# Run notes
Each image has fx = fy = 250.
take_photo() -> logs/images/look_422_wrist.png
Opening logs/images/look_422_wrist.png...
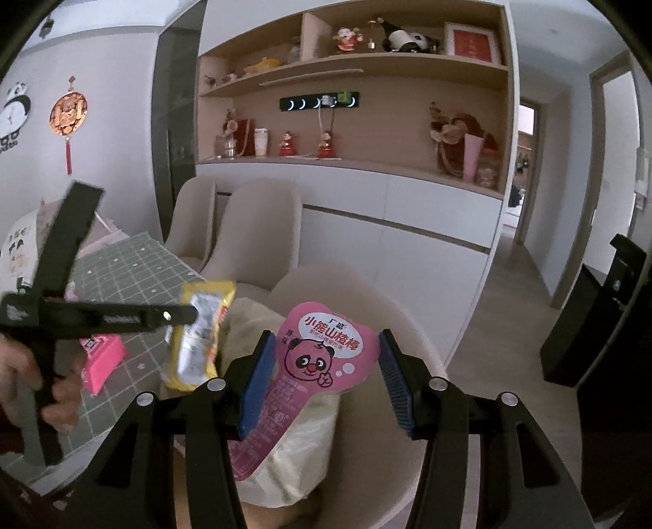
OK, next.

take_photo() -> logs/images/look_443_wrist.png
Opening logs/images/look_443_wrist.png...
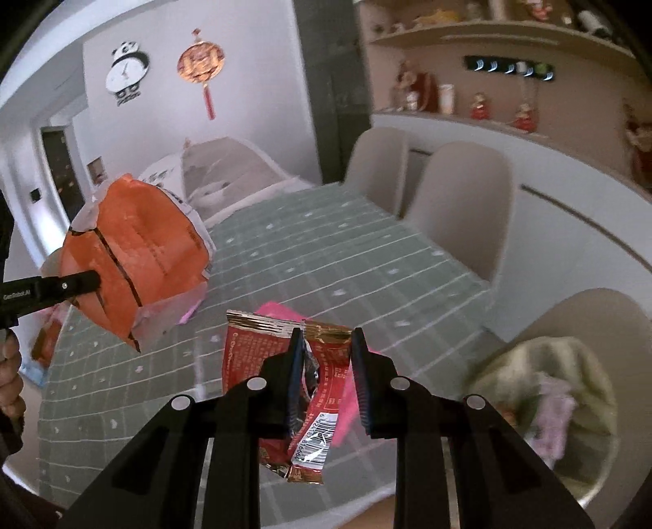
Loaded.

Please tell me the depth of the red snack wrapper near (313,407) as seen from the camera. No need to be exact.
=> Its depth is about 0.1 m.
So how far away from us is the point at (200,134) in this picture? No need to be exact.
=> Estimated at 1.6 m.
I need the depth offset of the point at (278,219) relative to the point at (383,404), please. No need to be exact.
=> It's 0.5 m deeper.
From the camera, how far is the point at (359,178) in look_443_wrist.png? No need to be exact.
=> Roughly 1.2 m.
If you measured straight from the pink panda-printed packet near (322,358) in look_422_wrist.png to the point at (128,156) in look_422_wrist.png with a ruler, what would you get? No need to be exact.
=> I get 2.4 m.
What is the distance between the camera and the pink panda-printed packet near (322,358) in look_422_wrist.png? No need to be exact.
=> Approximately 0.1 m.
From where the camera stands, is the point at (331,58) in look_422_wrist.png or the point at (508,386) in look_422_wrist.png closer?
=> The point at (331,58) in look_422_wrist.png is closer to the camera.
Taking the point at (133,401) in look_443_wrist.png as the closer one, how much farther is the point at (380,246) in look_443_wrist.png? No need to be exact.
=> Just about 0.2 m.
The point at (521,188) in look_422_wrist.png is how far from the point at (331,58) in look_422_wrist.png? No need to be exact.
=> Around 3.6 m.
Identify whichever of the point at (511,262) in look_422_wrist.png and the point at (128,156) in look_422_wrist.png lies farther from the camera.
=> Farther: the point at (511,262) in look_422_wrist.png
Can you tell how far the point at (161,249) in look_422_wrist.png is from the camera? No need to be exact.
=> Approximately 0.6 m.
